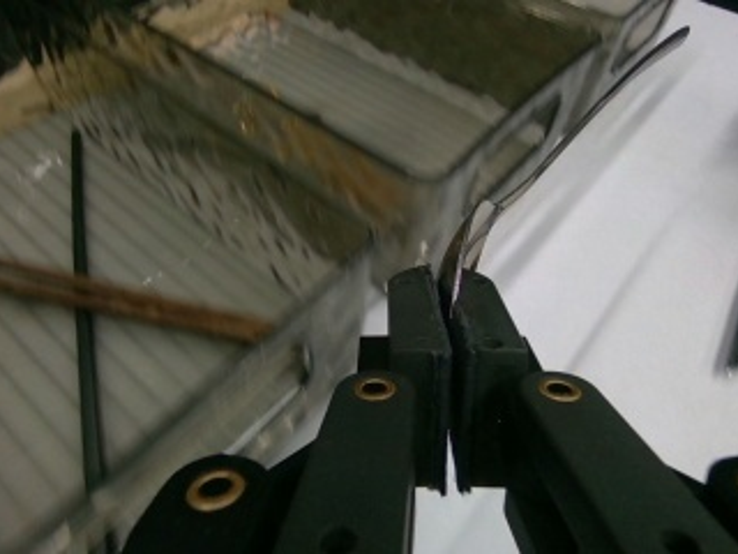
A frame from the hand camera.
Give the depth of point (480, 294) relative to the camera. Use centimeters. about 9.7 cm
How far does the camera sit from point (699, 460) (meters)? about 0.195 m
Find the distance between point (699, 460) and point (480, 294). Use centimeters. about 16.6 cm
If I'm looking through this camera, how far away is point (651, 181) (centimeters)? about 29.6 cm
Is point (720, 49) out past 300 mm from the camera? yes
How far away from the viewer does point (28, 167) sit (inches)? about 10.7 in
